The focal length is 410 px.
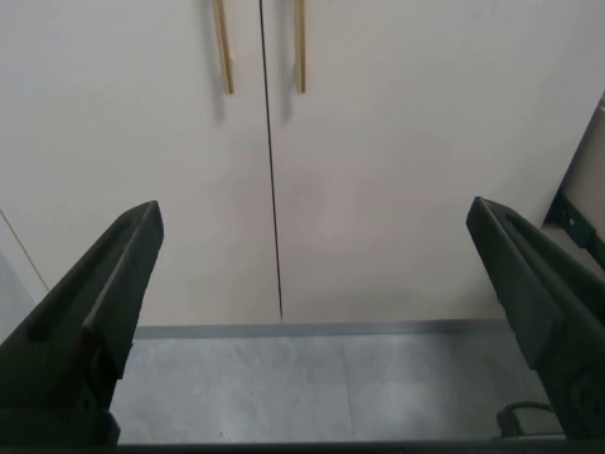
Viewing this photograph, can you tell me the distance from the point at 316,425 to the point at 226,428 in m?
0.167

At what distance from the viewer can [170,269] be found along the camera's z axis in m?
0.683

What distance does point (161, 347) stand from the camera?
854 mm

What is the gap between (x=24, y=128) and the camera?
50.6 cm

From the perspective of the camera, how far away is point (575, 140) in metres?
0.556

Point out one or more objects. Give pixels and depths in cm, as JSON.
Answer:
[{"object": "closed cabinet doors", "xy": [391, 164], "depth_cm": 57.1}]

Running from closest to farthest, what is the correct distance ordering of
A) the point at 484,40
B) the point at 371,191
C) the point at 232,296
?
the point at 484,40, the point at 371,191, the point at 232,296

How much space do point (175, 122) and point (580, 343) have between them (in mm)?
509

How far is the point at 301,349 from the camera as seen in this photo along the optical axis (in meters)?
0.853

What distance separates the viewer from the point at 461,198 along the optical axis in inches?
24.18

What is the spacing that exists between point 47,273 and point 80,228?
0.422 feet

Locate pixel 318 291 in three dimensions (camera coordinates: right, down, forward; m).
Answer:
(0.028, 0.116, 0.743)

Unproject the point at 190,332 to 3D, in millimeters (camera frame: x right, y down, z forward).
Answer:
(-238, 223, 866)

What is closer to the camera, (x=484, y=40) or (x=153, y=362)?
(x=484, y=40)

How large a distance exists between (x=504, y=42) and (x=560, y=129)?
15.5 cm

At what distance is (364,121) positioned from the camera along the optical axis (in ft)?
1.734

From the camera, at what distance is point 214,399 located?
0.782 m

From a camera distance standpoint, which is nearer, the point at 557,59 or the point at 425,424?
the point at 557,59
